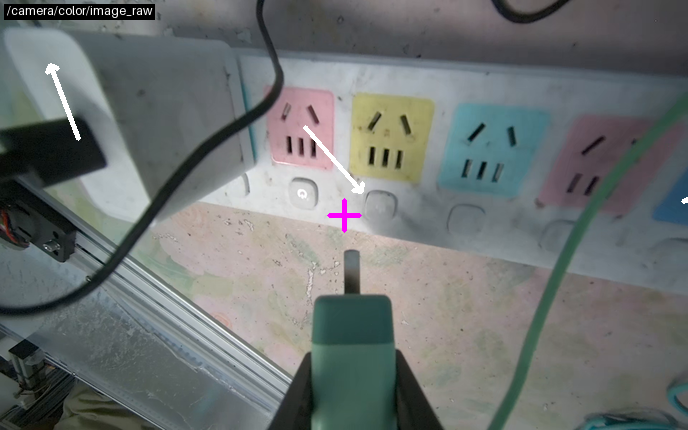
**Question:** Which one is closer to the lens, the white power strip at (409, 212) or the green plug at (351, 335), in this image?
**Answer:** The green plug

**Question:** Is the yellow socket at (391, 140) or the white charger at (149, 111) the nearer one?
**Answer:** The white charger

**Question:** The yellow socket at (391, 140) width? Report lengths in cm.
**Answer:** About 3.4 centimetres

